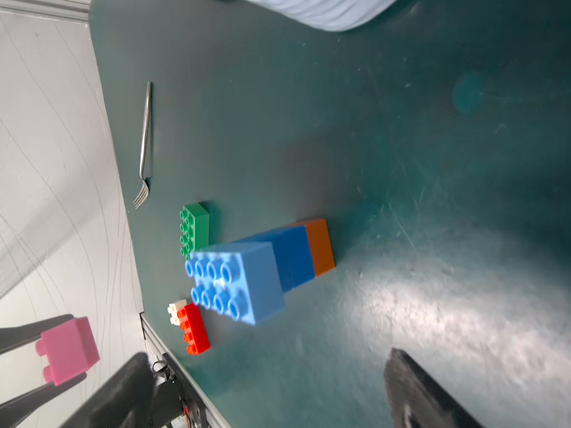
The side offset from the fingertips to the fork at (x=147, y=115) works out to 7.1 inches left.
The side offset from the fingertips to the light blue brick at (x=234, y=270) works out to 0.5 inches left.
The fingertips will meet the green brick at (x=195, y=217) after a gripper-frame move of 3.0 inches left, 2.5 inches down and 8.6 inches forward.
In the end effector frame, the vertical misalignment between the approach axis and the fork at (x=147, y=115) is 0.5 inches up.
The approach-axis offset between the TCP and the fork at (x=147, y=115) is 15.5 inches.
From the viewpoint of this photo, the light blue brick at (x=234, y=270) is 5.2 inches away.
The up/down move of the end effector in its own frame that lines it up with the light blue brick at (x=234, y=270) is 0.2 inches up.
